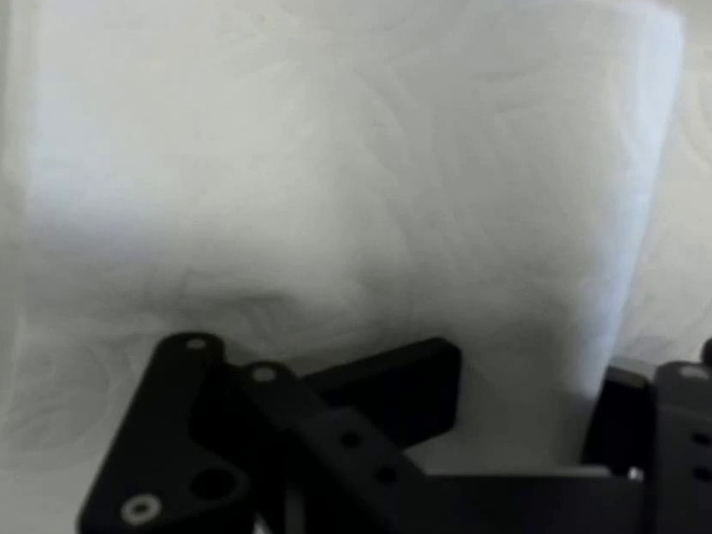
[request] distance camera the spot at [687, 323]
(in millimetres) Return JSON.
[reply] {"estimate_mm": 167}
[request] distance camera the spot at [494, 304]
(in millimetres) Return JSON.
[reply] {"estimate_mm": 143}
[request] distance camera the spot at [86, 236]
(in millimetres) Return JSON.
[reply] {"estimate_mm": 132}
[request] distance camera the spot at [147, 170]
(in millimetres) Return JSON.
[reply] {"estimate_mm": 131}
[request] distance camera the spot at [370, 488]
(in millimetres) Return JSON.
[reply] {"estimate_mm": 81}
